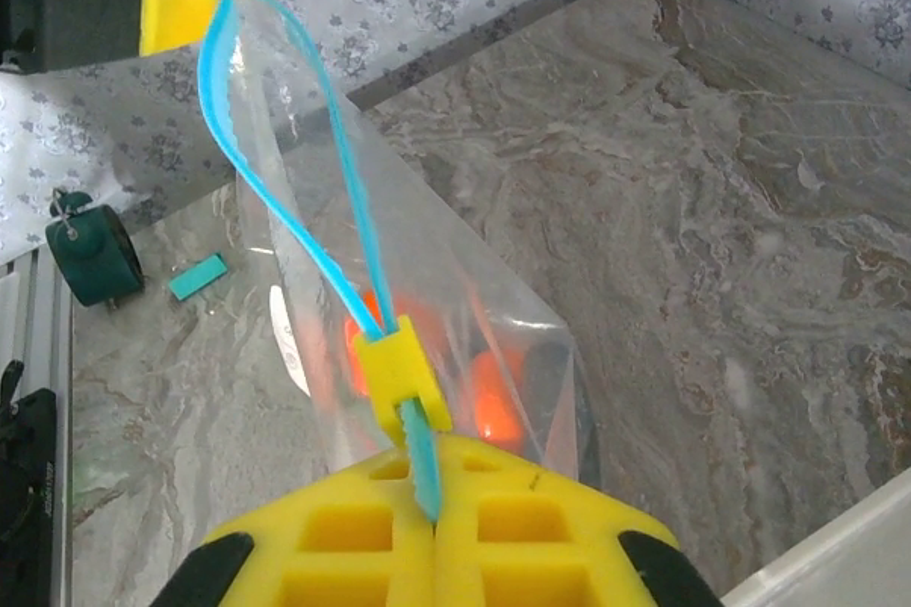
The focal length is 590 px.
The TCP, moving up or down in the tool frame to center on the small yellow block located at <394, 364>, needs to go 3.7 cm up.
The side-to-side move that centers the gripper on the small yellow block located at <394, 364> is 0.4 cm to the left.
